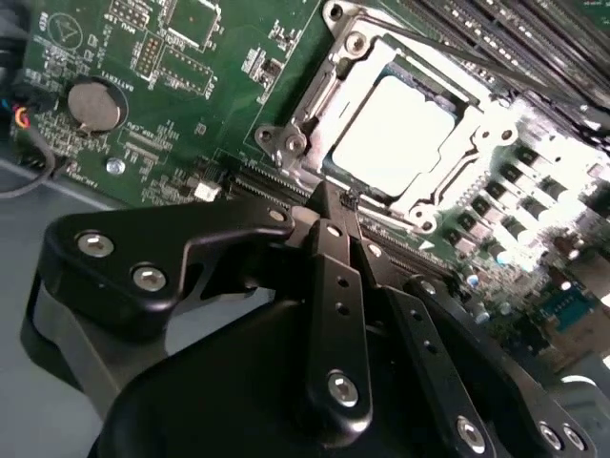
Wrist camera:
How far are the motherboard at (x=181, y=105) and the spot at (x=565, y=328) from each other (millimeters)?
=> 245mm
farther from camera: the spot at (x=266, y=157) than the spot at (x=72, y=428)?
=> no
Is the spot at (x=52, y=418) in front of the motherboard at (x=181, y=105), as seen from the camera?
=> no
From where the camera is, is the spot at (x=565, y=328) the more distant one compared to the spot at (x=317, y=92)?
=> yes
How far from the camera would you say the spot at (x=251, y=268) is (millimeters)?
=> 106mm
